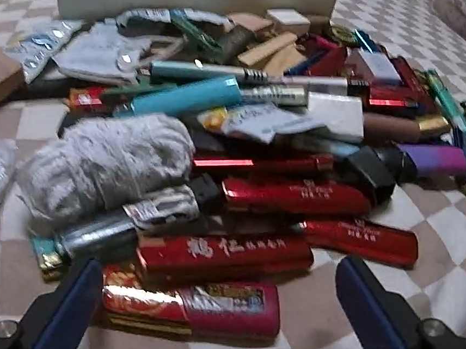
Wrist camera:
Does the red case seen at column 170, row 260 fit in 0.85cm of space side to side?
no
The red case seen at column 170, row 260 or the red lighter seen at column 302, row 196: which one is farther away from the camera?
red lighter
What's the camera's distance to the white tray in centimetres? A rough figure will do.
27
